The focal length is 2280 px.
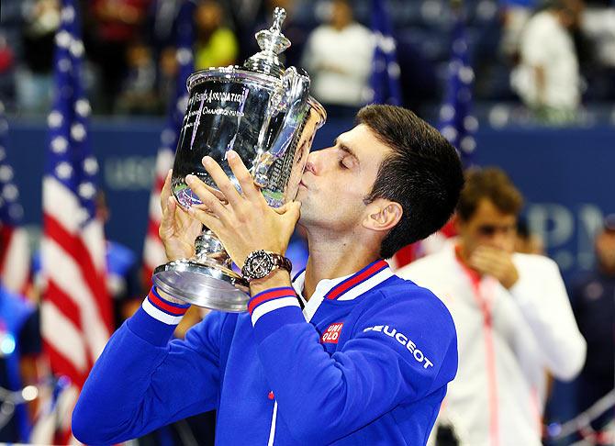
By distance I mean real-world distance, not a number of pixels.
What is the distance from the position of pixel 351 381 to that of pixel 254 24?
50.7 feet

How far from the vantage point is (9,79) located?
2231 centimetres

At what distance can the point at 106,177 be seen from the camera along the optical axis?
61.3 feet

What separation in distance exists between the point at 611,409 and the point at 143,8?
8452 millimetres

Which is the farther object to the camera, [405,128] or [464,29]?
[464,29]

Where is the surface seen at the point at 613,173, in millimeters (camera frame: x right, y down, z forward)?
(2309, -370, 17172)

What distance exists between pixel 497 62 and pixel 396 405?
685 inches

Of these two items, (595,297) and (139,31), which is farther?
(139,31)

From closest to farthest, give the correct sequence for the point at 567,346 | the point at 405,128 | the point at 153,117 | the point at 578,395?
the point at 405,128 → the point at 567,346 → the point at 578,395 → the point at 153,117

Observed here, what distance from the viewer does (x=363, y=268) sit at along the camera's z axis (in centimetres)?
547

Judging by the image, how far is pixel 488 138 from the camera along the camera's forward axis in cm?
1764

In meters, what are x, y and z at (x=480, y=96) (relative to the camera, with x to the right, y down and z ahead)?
(1.61, -1.17, 21.16)

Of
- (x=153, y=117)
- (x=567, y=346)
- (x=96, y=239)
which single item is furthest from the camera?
(x=153, y=117)

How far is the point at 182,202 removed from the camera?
5102 millimetres

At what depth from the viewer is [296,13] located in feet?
77.7

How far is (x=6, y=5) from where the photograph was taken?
24891mm

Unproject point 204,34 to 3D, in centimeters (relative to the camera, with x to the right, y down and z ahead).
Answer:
(-88, -160, 1931)

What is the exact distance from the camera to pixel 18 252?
15.0m

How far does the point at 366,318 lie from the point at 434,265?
433 centimetres

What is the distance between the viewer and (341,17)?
18734 mm

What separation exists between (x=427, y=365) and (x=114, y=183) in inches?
548

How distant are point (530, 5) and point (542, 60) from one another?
3.40 feet
